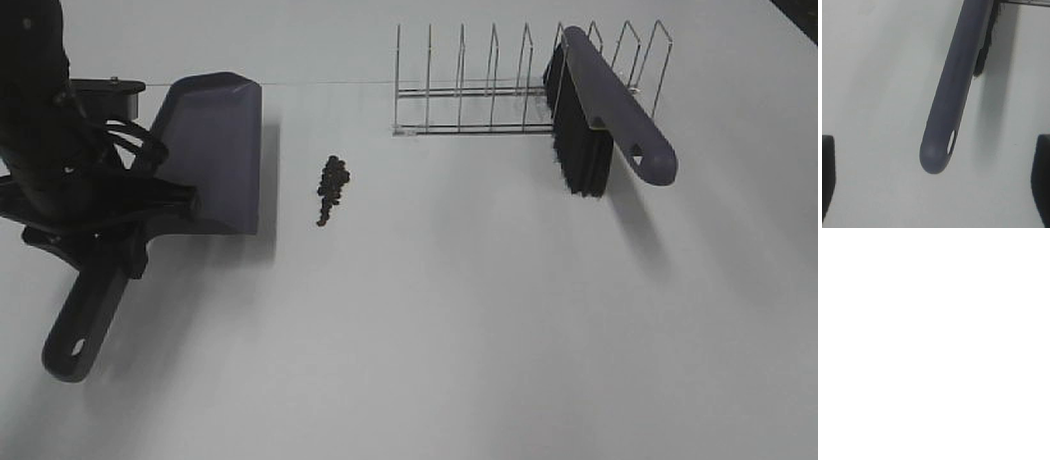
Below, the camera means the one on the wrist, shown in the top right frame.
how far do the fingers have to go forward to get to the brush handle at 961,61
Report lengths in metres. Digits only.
0.207
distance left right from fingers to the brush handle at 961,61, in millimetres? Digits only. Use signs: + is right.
31
